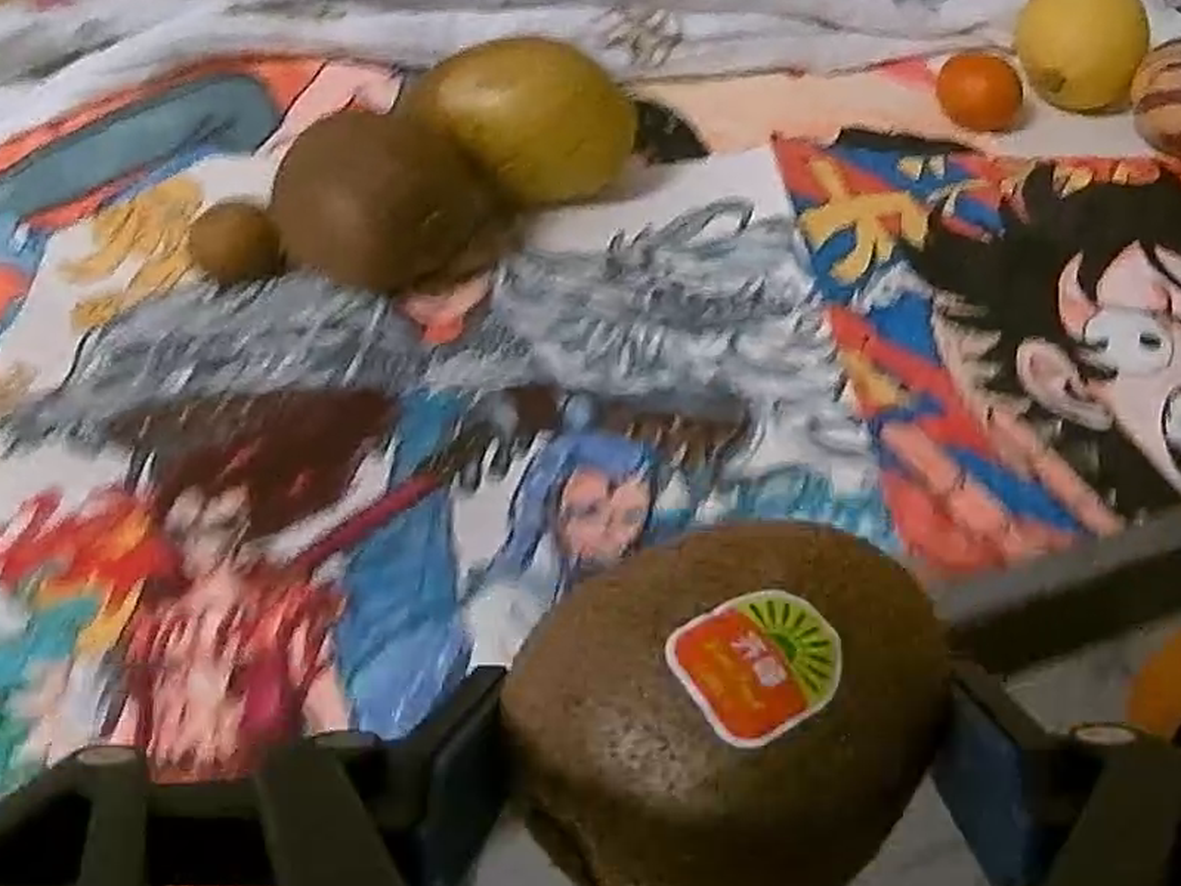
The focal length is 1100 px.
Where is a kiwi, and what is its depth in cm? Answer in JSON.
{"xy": [717, 802], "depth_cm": 11.8}
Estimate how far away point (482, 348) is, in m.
0.30
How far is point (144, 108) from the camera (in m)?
0.35
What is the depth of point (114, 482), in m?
0.24
